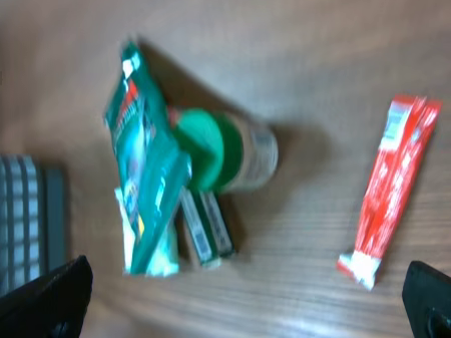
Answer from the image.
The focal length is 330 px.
Prompt: Teleop check — nudging the hand 7 cm forward, would it still be short of the red-and-white crinkled plastic packet at (x=414, y=111)? Answer yes or no.
Response: yes

Prompt: does the green packet at (x=153, y=163) fall within 10 cm of gripper tips
Answer yes or no.
Response: no

Prompt: Is the red-and-white crinkled plastic packet at (x=414, y=111) leftward or rightward of the gripper?
Response: Looks like right.

